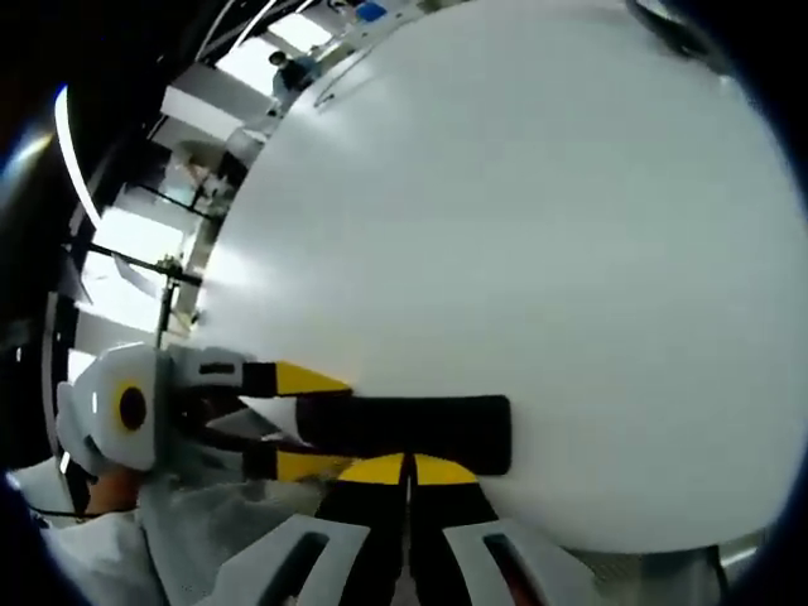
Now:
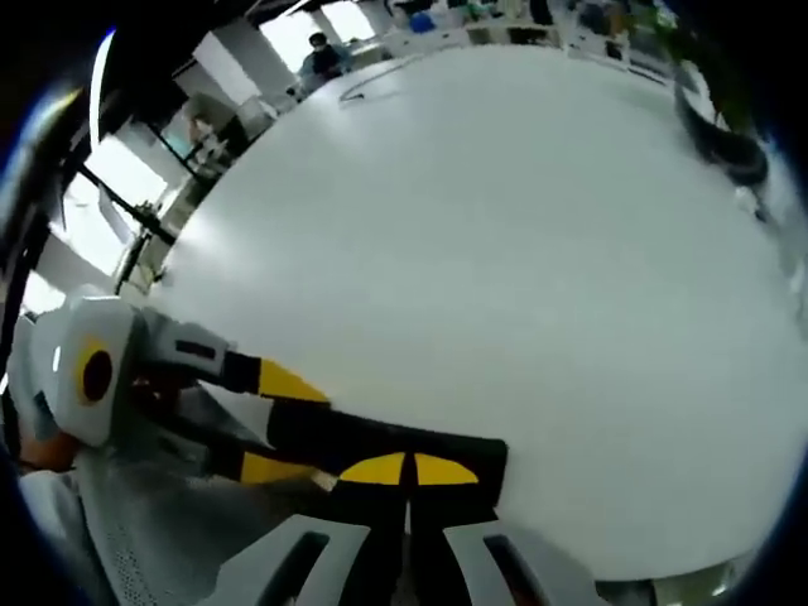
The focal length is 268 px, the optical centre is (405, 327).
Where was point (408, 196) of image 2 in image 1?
[393, 174]
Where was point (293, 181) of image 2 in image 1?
[291, 193]
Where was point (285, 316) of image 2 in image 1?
[306, 318]
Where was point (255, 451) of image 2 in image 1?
[287, 449]
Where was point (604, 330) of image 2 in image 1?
[620, 254]
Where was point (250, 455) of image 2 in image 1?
[282, 453]
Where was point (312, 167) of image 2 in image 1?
[304, 175]
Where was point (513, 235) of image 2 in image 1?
[501, 180]
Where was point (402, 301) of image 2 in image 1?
[405, 275]
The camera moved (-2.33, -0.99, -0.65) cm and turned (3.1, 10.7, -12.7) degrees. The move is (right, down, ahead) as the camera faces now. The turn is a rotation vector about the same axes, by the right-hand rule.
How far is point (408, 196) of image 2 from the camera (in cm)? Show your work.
Match in image 1: (393, 174)
Lens distortion: too large to triangulate
Estimated depth ≈ 21.9 cm
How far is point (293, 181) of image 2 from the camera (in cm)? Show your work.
Match in image 1: (291, 193)
Lens distortion: too large to triangulate
Estimated depth ≈ 32.8 cm
